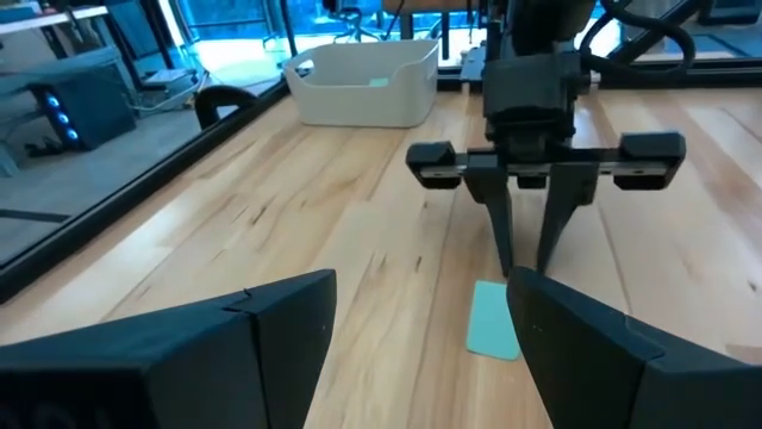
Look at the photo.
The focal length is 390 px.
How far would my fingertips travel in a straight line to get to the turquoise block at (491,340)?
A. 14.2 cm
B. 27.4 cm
A
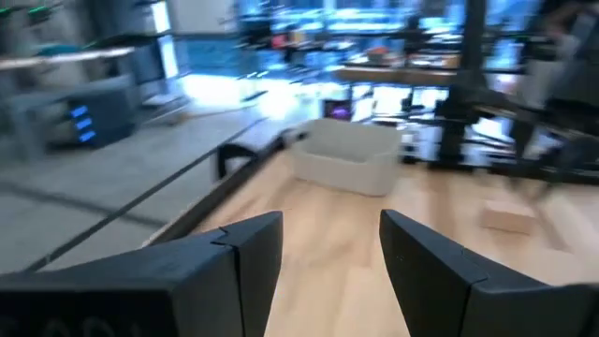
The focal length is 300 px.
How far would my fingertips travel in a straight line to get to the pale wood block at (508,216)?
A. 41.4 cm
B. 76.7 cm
A
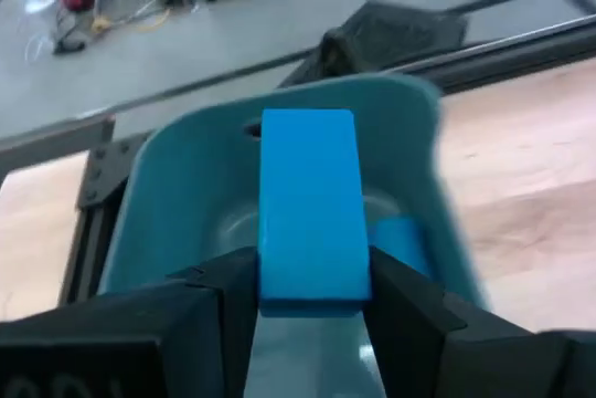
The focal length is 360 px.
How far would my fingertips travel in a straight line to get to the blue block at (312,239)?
1.4 cm
